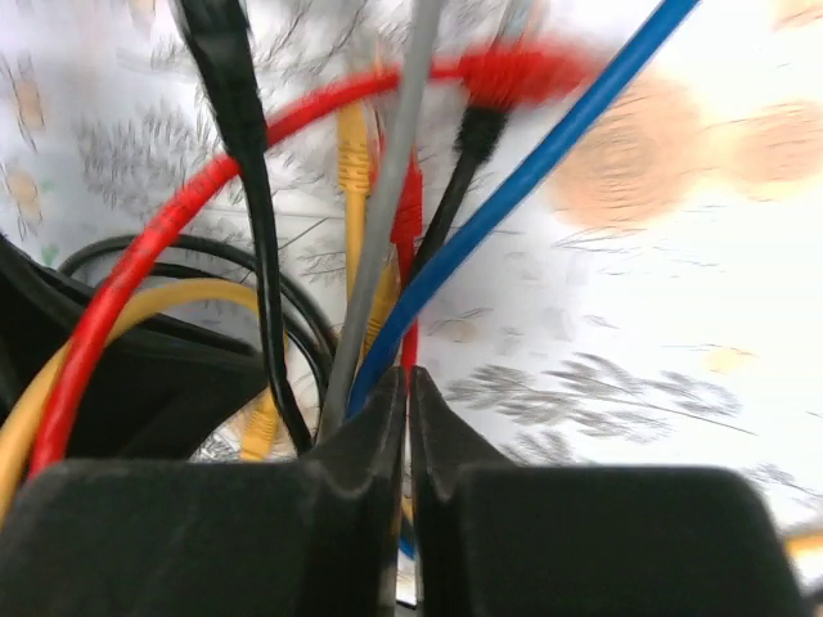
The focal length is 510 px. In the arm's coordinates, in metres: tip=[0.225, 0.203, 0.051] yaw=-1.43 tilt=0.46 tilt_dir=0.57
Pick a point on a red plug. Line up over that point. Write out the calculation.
Red plug: pixel (524, 73)
Going straight down, the gripper lands at: (429, 321)
Gap right in the picture ~ 0.026 m
Gap up in the picture ~ 0.082 m
Picture right, in the arm's axes = (cos(yaw), sin(yaw)) = (cos(-1.43), sin(-1.43)) = (0.140, -0.990)
Picture up, in the arm's axes = (-sin(yaw), cos(yaw)) = (0.990, 0.140)
Move = gap right * picture right + gap up * picture up = 0.026 * (0.140, -0.990) + 0.082 * (0.990, 0.140) = (0.085, -0.014) m
Goal = tip + move = (0.225, 0.203) + (0.085, -0.014) = (0.310, 0.189) m
Length of the move = sqrt(0.085**2 + (-0.014)**2) = 0.086 m
Already lined up (within 0.02 m)? 0.086 >= 0.02, so no
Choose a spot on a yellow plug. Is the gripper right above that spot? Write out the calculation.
Yellow plug: pixel (352, 129)
Going straight down, the gripper lands at: (429, 321)
Gap right in the picture ~ -0.023 m
Gap up in the picture ~ 0.067 m
Picture right, in the arm's axes = (cos(yaw), sin(yaw)) = (cos(-1.43), sin(-1.43)) = (0.140, -0.990)
Picture up, in the arm's axes = (-sin(yaw), cos(yaw)) = (0.990, 0.140)
Move = gap right * picture right + gap up * picture up = -0.023 * (0.140, -0.990) + 0.067 * (0.990, 0.140) = (0.063, 0.032) m
Goal = tip + move = (0.225, 0.203) + (0.063, 0.032) = (0.288, 0.235) m
Length of the move = sqrt(0.063**2 + 0.032**2) = 0.071 m
Lined up (within 0.02 m)? 0.071 >= 0.02, so no
